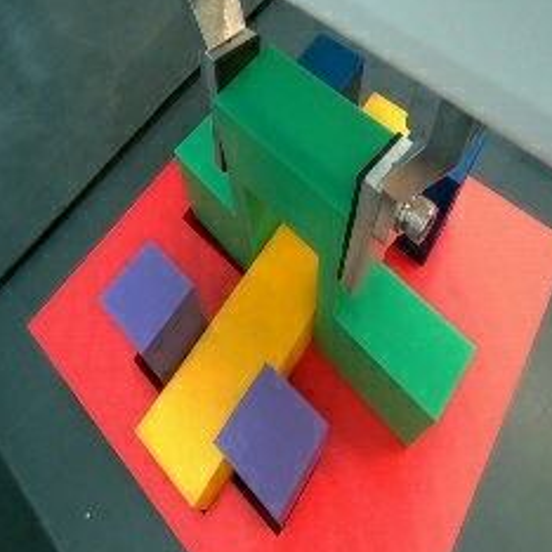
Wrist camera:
From where this photo was taken, how far away is the surface at <86, 380>? Measure in inches. Digits only. 7.8
Checking: how far is the surface at <145, 168> from my camera right now? Measure in inches. Digits only. 12.8
I'm wondering how far the surface at <296, 364> is from the surface at <86, 380>. Measure in inches. Digits only. 4.5
Report the depth value at the surface at <296, 364>. Measure in inches. Digits only. 7.8
Depth to the surface at <388, 74>, please. Measure in inches. Digits only. 14.1
Range to the surface at <119, 182>? Measure in inches. Digits only. 12.7
how far away is the surface at <34, 251> from the camera in this shot
Measure in inches. Digits only. 11.8
